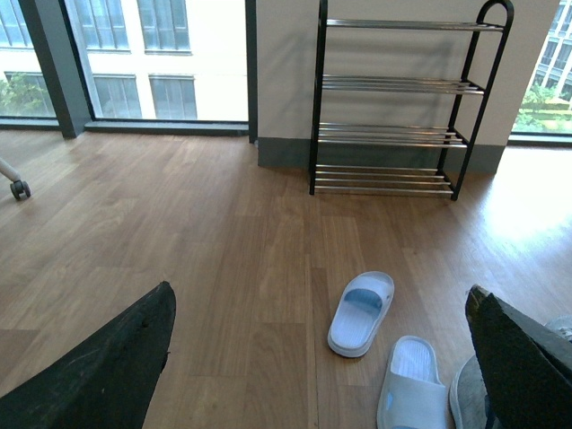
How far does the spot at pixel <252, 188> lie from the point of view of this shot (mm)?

The spot at pixel <252, 188> sits about 1255 mm away.

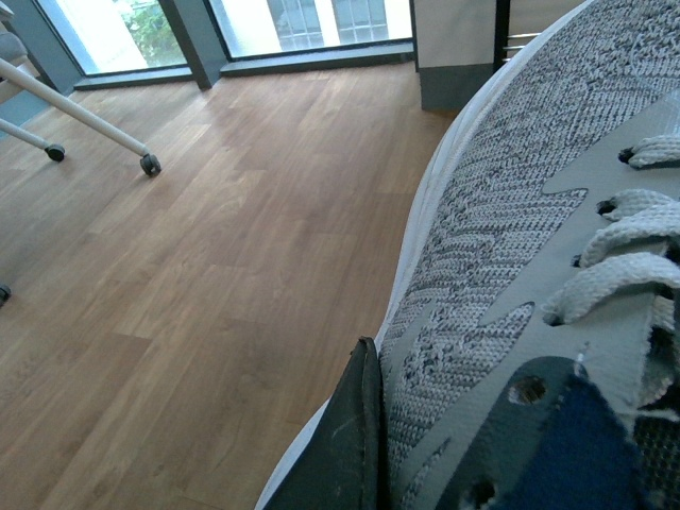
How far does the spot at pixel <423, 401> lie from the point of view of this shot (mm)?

The spot at pixel <423, 401> sits about 72 mm away.

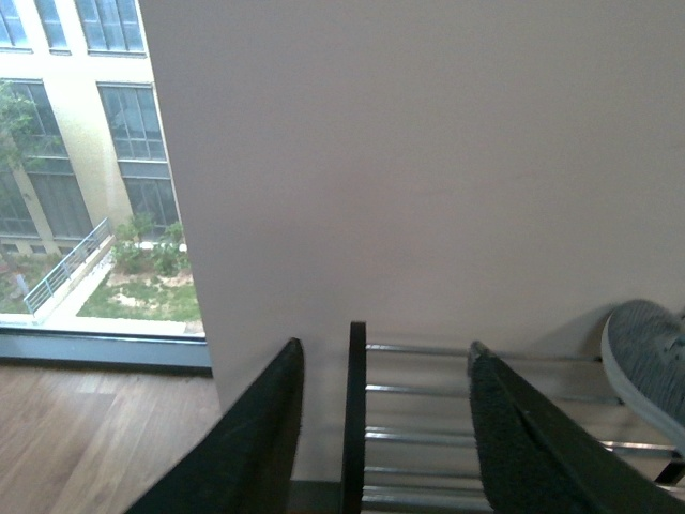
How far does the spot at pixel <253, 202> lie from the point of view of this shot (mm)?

The spot at pixel <253, 202> sits about 420 mm away.

